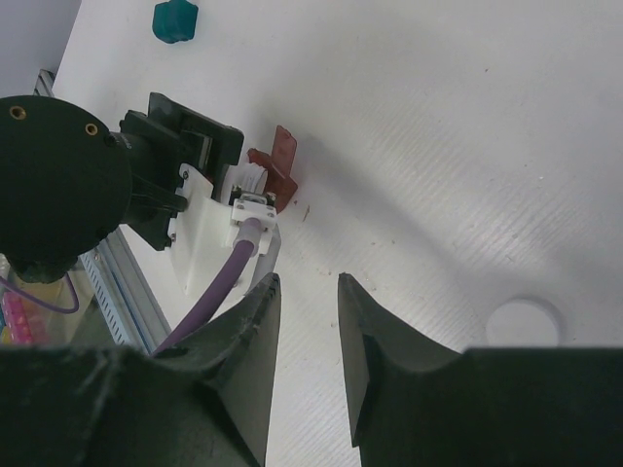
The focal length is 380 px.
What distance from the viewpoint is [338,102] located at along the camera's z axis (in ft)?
1.050

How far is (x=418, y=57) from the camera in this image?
27.9cm

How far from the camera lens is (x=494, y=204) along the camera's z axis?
0.245 meters

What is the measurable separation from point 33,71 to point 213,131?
2.457 feet

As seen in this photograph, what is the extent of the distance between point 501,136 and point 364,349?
0.218 m

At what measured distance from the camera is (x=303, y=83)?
0.343 m

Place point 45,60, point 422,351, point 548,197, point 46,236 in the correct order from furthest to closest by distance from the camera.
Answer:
point 45,60
point 548,197
point 46,236
point 422,351

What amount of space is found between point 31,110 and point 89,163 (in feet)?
0.075

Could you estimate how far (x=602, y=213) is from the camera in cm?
21.1

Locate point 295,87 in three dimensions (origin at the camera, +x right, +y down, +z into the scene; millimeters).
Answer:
(-16, -137, 348)

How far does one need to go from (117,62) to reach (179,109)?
15.75 inches

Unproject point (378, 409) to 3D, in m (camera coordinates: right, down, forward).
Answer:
(0.011, 0.029, 0.063)

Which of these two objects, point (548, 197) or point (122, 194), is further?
point (548, 197)

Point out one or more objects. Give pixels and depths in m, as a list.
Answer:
- teal container (175, 21): 0.430 m
- white cap (526, 316): 0.229 m

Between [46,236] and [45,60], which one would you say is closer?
[46,236]

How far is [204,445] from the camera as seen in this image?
0.188 feet

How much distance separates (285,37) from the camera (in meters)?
0.357

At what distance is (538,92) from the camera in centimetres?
23.2
